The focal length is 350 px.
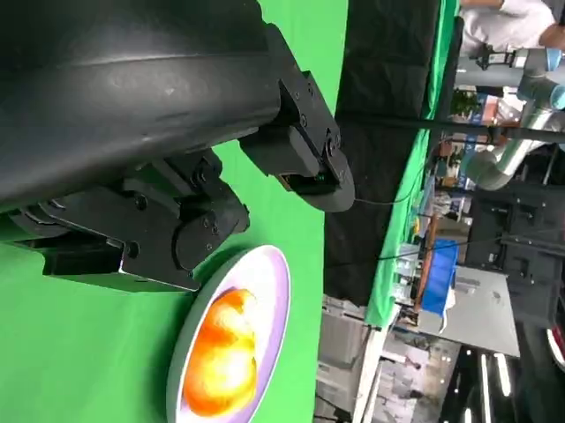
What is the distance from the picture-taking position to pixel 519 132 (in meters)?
0.761

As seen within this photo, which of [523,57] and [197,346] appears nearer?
[197,346]

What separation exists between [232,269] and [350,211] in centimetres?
78.7

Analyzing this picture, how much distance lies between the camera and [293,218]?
449mm

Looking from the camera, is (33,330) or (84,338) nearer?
(33,330)

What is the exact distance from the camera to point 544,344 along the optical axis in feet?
16.610

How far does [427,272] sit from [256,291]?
890 millimetres

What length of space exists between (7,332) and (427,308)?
118.0cm

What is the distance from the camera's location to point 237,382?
0.270 meters

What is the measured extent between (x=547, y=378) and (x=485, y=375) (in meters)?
0.792

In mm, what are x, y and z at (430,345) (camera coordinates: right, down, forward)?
(2198, 2044, 5307)

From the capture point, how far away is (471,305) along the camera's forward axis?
148.3 centimetres

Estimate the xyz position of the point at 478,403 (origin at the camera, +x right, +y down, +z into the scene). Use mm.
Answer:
(2900, 2900, 5199)

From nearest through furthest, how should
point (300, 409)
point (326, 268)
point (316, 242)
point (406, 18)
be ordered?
point (316, 242) < point (300, 409) < point (406, 18) < point (326, 268)

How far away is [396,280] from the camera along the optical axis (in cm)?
110.4

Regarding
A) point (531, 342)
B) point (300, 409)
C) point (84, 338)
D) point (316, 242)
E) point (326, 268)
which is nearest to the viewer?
point (84, 338)

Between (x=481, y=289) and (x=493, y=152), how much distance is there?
62.0 centimetres

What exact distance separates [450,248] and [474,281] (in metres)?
0.621

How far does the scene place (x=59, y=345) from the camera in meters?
0.173

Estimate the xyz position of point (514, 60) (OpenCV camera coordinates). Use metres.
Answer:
(0.858, -0.580, 1.298)

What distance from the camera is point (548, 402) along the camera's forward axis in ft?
14.840

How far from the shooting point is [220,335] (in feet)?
0.878

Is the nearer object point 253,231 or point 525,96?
point 253,231
